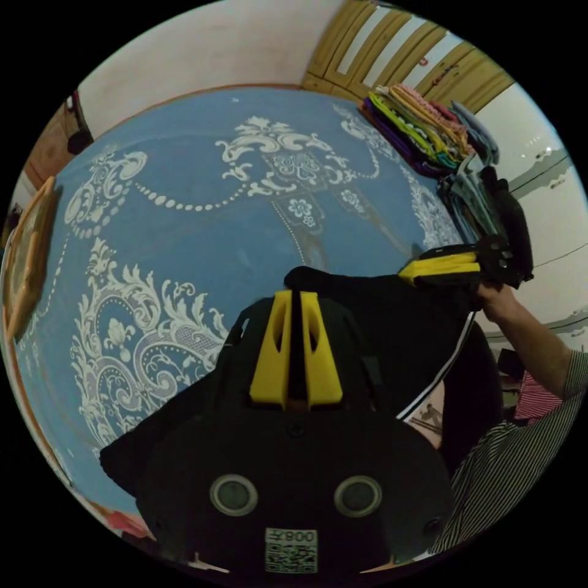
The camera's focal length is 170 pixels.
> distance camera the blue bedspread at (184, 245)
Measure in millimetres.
239 mm from the camera.
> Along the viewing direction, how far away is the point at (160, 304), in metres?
Roughly 0.216 m from the viewpoint.
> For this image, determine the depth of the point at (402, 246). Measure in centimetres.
The depth is 37.2 cm.
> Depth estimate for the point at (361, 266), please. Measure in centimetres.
About 32.3 cm from the camera.
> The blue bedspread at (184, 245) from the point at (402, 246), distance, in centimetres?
It comes to 47.1 cm.
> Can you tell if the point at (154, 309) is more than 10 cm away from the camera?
yes
